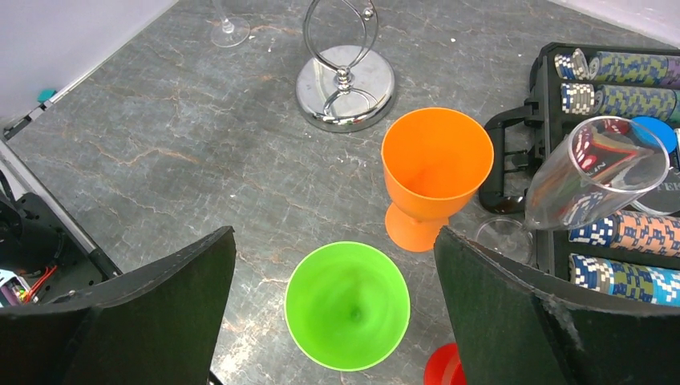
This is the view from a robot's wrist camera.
Q1. can you tell me if the green cup at (348, 302) is down or up from the orange cup at (438, 148) in the picture?
A1. Down

Q2. Is the orange cup at (438, 148) narrow enough to be grasped by fingers that can open only to 10 cm? Yes or no?
A2. Yes

